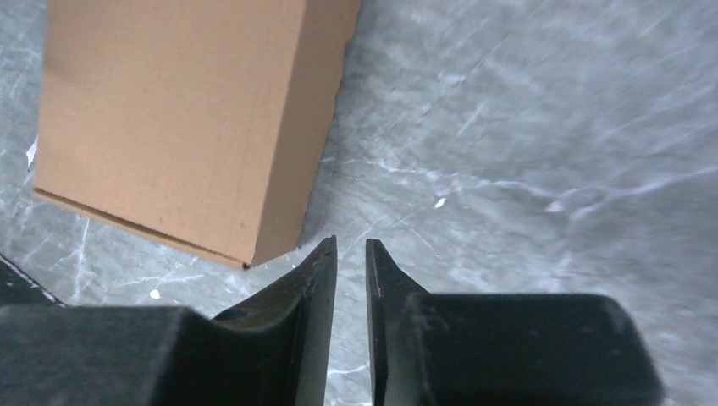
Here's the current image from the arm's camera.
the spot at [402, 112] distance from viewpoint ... 25.7 cm
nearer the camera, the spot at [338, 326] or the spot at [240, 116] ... the spot at [240, 116]
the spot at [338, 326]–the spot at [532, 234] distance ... 16.0 cm
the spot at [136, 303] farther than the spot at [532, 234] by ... 8.6 cm
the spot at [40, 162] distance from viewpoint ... 25.8 cm
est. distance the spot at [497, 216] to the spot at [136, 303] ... 32.2 cm
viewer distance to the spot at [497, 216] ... 25.1 cm
